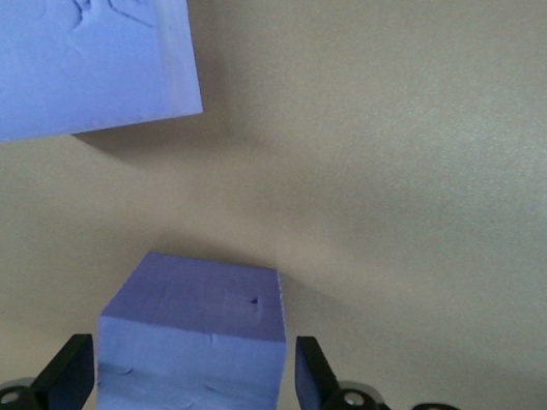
Someone meant to say 'the right one' of the purple block @ column 193, row 344 and the purple foam cube @ column 64, row 46, as the camera sees them, but said 'the left one' by mistake. Which did they intend, the purple foam cube @ column 64, row 46 or the purple block @ column 193, row 344? Answer in JSON. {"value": "the purple block"}
If the purple foam cube @ column 64, row 46 is handed over to where the purple block @ column 193, row 344 sits, which way does it travel in the image, left or right? Answer in JSON. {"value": "right"}
If the robot collected items in top-down order as shown in the photo, which of the purple block @ column 193, row 344 or the purple foam cube @ column 64, row 46 would be collected earlier? Answer in JSON. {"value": "the purple foam cube"}
